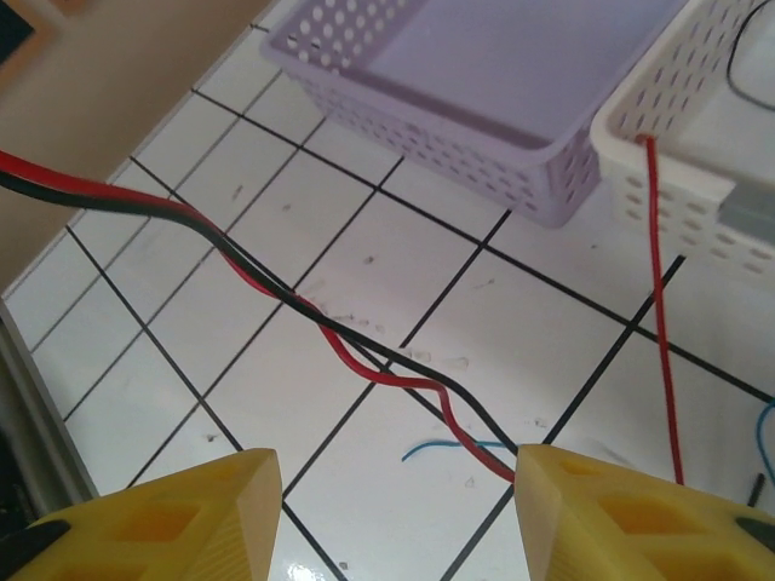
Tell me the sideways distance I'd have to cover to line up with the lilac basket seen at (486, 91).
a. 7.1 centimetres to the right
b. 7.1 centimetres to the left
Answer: a.
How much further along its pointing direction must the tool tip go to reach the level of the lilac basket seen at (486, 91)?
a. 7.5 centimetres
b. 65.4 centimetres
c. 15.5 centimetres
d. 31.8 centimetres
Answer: d.
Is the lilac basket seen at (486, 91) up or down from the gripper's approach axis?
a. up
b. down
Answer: a.
